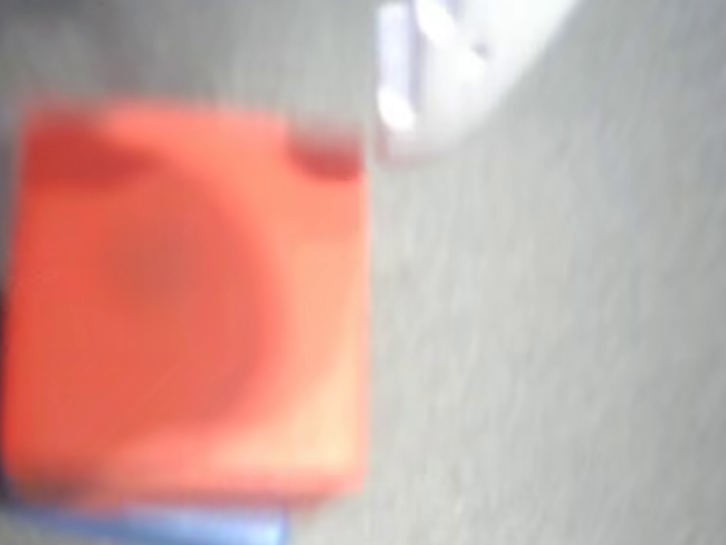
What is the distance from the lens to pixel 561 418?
0.127 m

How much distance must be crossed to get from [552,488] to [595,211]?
31mm

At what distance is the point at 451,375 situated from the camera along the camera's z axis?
126mm

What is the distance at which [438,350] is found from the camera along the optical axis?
4.99 inches

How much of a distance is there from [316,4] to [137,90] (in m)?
0.023

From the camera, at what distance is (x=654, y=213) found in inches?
5.36

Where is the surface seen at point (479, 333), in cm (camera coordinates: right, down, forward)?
(1.2, 0.6, 12.8)

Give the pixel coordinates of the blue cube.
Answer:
[171, 532]

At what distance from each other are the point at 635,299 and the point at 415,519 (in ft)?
0.111

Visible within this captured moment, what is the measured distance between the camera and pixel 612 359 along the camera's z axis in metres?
0.130

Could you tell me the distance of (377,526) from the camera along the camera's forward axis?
12.1cm

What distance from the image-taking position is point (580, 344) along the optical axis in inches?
5.12

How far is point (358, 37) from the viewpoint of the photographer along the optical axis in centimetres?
14.3

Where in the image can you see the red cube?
(185, 300)

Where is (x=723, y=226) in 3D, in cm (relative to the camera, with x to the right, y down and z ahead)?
(4.0, -0.5, 13.8)
